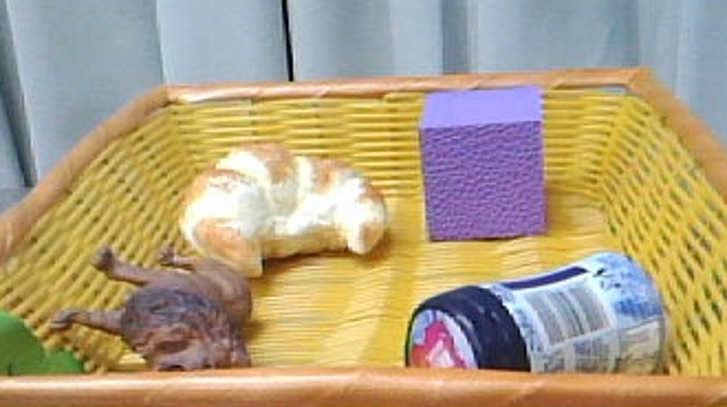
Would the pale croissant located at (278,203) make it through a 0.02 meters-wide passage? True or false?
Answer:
False
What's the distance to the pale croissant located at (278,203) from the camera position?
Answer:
0.519 meters
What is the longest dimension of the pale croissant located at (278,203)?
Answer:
0.095 meters
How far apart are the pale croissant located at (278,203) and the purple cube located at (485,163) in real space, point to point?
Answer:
0.102 meters
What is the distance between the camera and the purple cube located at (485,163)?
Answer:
0.526 meters
